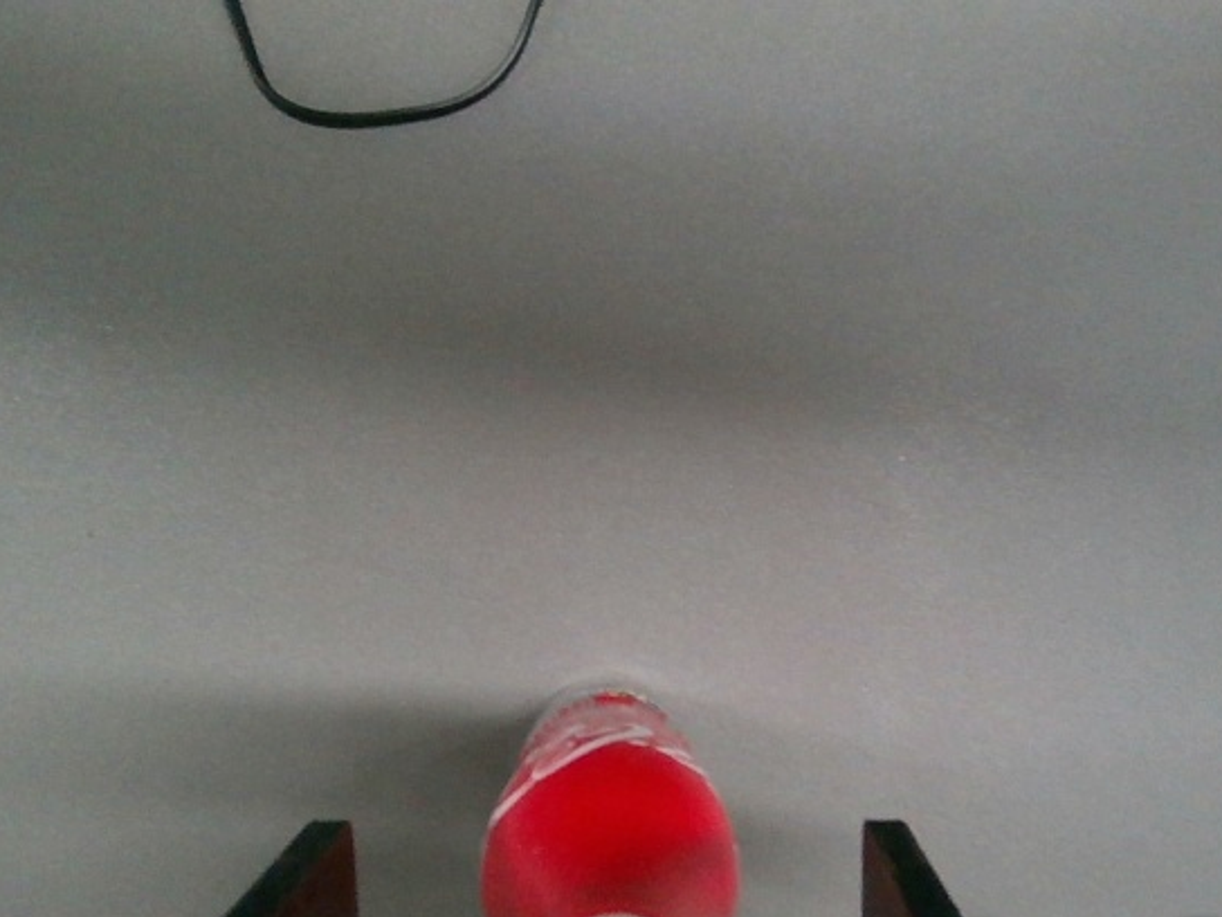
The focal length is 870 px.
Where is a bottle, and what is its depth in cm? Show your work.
Position in the image: (609, 848)
Opposite edges: (484, 884), (737, 884)
Apparent size = 737 − 484 = 253 px
Real size ≈ 4.5 cm
Depth = focal length × real size / apparent size = 870 × 4.5 / 253 = 15.5 cm
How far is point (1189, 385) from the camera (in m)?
0.304
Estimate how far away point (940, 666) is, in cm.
29.0
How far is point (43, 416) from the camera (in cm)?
26.7
